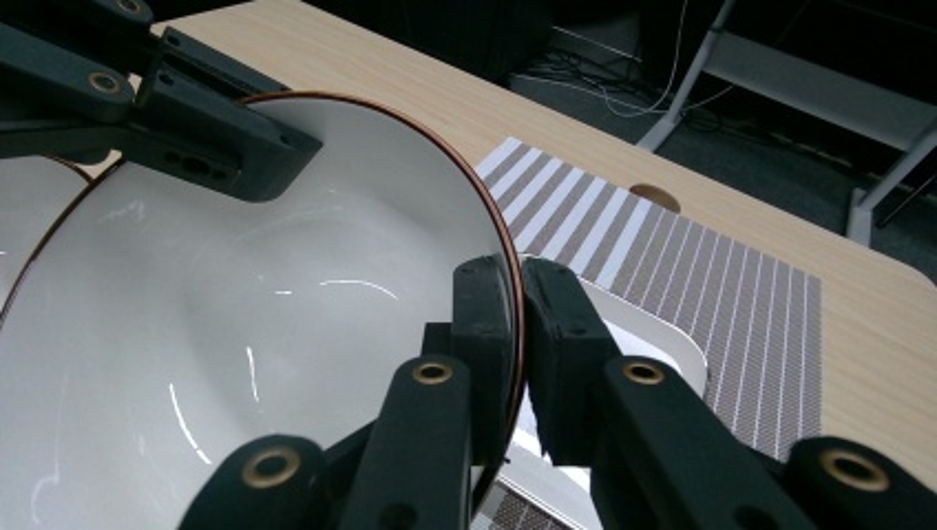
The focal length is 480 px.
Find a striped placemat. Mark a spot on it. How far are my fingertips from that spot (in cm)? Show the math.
Where the fingertips would meet: pixel (505, 292), depth ≈ 11.2 cm
Striped placemat: pixel (697, 279), depth ≈ 37.5 cm
Ahead = object depth − fingertip depth = 37.5 − 11.2 = 26.3 cm
Right of the fingertips ≈ 17.1 cm
Down from the fingertips ≈ 0.5 cm
Distance = √(ahead² + right² + down²) = √(26.3² + 17.1² + 0.5²) = 31.4 cm
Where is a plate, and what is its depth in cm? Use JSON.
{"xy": [213, 325], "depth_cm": 13.3}
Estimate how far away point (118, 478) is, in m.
0.105
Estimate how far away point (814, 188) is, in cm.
180.9
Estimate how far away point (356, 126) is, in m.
0.100
